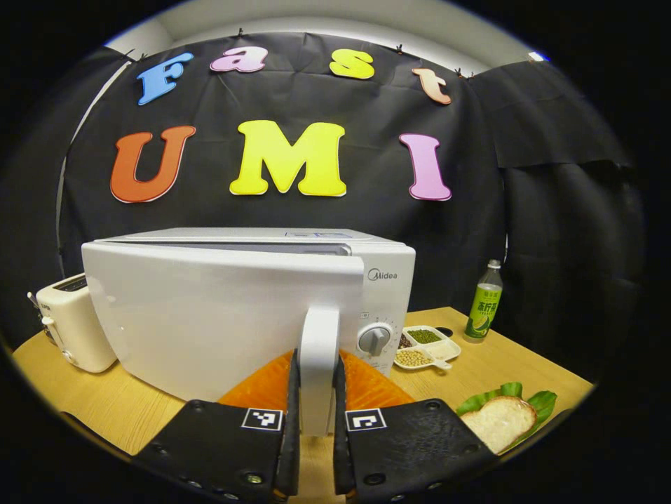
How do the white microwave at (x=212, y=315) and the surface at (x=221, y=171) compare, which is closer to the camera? the white microwave at (x=212, y=315)
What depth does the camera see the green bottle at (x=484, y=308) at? 390 millimetres
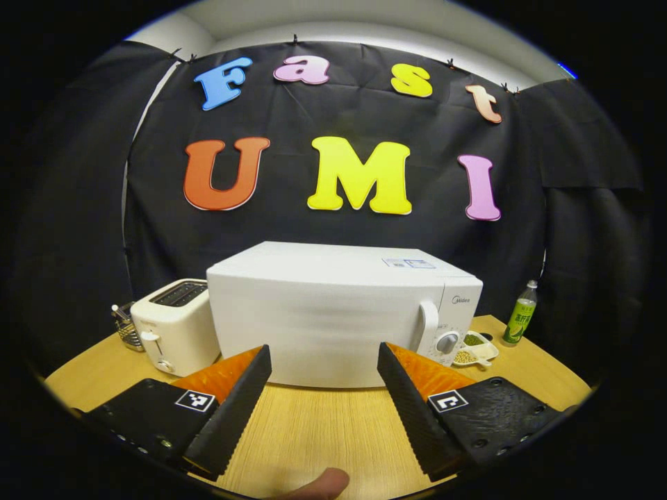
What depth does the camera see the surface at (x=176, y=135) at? 567 millimetres
